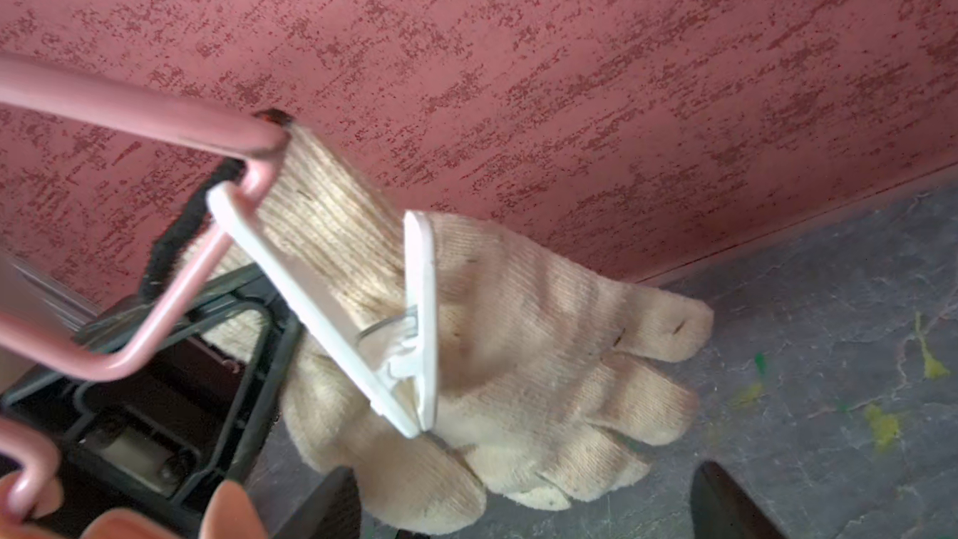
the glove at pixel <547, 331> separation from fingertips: 2.7 inches
